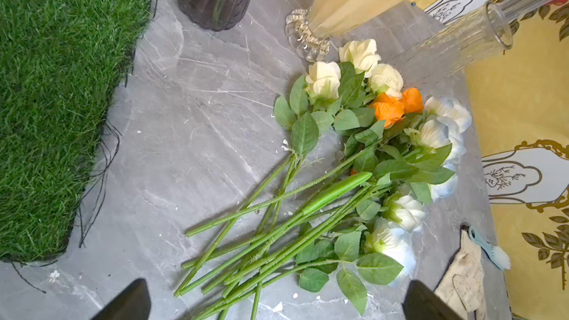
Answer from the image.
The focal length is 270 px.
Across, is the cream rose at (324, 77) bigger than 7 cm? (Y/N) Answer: N
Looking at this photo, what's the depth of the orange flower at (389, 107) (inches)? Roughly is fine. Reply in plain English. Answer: The orange flower at (389, 107) has a depth from the camera of 18 in.
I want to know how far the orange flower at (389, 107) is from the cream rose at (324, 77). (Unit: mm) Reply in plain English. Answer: The straight-line distance between the orange flower at (389, 107) and the cream rose at (324, 77) is 140 mm.
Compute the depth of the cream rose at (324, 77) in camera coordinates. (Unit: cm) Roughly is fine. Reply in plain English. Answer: Looking through the camera, the cream rose at (324, 77) is about 41 cm away.
